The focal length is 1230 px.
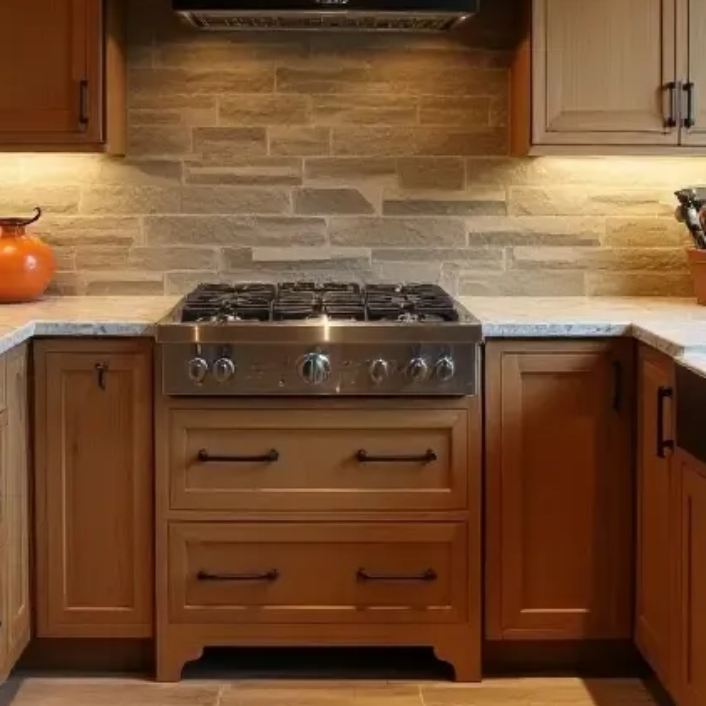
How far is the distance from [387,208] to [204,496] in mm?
1114

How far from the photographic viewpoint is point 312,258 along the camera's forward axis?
12.6 ft

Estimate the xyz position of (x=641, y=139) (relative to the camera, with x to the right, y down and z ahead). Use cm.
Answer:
(83, -61, 348)

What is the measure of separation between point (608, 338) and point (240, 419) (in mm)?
975

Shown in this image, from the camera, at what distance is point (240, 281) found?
384cm

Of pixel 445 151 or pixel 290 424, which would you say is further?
pixel 445 151

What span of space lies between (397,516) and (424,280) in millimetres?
881

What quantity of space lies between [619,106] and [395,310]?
0.91 m

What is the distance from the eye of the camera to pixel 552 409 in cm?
327

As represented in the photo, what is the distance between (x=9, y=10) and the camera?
11.0 feet

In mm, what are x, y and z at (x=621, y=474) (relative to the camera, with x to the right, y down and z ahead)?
(698, 305, 3308)

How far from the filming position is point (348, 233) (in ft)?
12.6

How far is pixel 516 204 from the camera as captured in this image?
151 inches

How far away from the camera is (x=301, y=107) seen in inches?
148

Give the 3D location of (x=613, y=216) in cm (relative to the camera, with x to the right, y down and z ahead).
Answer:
(81, -43, 384)

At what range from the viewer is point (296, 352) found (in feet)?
10.2

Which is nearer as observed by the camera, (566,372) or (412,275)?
(566,372)

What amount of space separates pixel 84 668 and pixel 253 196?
1.43 meters

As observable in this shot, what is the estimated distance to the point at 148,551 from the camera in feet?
10.8

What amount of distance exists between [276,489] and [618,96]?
146 centimetres

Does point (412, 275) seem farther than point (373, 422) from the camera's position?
Yes
